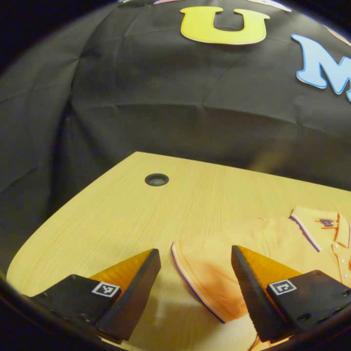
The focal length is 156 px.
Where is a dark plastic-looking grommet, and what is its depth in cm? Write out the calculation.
Position in the image: (156, 179)
Opposite edges: (144, 179), (168, 179)
Span in the image = 168 - 144 = 24 px
Real span ≈ 6.1 cm
Depth = focal length · real span / span in the image = 156 · 6.1 / 24 = 39.6 cm
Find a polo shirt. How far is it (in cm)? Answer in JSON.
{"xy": [273, 243], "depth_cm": 22.5}
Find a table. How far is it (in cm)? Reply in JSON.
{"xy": [116, 220], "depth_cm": 24.3}
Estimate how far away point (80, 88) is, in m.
0.465
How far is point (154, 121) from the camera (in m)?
0.496
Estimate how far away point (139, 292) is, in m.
0.074
